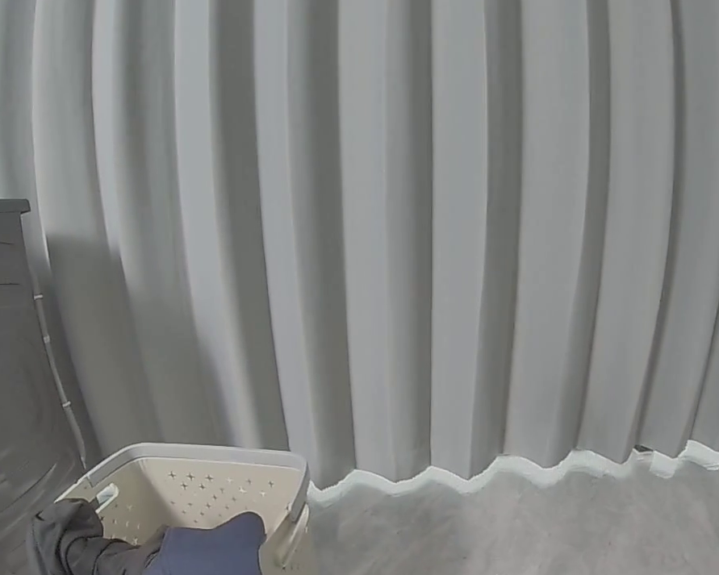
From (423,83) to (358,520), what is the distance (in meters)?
1.036

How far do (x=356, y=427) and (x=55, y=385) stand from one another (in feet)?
2.436

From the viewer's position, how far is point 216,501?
0.659 meters

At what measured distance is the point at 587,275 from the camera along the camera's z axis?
94.8 centimetres

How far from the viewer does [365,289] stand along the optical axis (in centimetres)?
100.0

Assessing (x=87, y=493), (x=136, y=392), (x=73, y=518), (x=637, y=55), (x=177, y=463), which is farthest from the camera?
(x=136, y=392)

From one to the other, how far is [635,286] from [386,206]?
0.648 m

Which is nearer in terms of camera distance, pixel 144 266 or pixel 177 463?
pixel 177 463

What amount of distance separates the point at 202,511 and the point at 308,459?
0.404 meters

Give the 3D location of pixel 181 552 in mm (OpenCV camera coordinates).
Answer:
(-203, 270, 379)

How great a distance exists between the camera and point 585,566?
0.661 metres

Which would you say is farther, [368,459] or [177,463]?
[368,459]

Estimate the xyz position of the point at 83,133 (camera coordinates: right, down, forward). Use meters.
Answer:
(-0.684, -0.416, 0.989)

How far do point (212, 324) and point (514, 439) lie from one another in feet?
2.825

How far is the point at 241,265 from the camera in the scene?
98.7 cm

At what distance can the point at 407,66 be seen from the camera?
914 millimetres

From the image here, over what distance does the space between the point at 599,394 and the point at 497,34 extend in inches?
36.99

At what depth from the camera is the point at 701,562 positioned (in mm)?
589

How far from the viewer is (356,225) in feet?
3.268

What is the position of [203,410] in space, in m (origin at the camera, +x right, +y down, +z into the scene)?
(-0.427, 0.310, 1.083)

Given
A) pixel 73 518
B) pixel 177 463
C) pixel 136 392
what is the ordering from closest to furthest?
pixel 73 518 < pixel 177 463 < pixel 136 392

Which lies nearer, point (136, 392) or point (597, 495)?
point (597, 495)

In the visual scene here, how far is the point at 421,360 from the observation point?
1.029m
